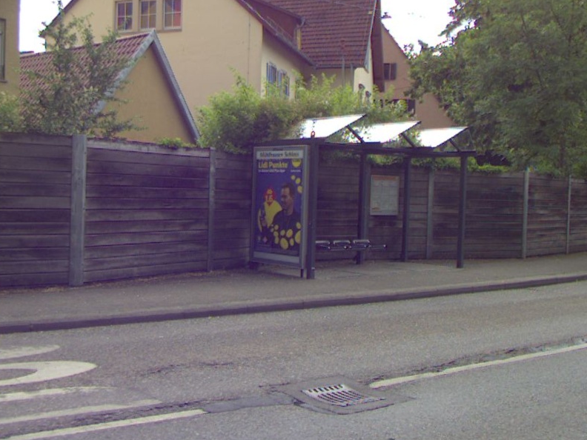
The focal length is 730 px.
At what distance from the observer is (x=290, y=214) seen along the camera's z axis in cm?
1247

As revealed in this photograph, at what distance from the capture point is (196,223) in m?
12.4

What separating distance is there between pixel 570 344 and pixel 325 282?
3658 mm

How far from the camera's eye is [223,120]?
1346 centimetres

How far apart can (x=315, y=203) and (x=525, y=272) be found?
4.11 m

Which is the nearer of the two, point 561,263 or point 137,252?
point 137,252

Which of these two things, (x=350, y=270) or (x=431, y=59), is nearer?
(x=350, y=270)

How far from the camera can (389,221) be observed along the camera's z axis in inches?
661

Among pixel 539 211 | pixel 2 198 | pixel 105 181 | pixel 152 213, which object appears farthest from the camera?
pixel 539 211

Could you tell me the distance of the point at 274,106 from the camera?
13.2m

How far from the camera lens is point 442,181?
17543 mm

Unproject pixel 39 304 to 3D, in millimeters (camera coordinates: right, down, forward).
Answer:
(-2940, 944, 8137)

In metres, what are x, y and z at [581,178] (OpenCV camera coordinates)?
(8.20, -1.16, 22.83)

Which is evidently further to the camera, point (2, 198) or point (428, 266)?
point (428, 266)

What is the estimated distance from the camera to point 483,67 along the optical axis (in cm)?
2131

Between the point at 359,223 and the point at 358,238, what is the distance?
4.42 feet

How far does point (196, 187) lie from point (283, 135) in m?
1.77

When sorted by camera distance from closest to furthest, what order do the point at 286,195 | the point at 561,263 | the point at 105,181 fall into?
the point at 105,181 → the point at 286,195 → the point at 561,263

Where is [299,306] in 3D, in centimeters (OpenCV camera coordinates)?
(6, 112, 1000)

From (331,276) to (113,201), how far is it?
12.2ft

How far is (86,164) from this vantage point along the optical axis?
33.0ft

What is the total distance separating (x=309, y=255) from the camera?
594 inches

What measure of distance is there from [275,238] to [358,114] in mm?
3810
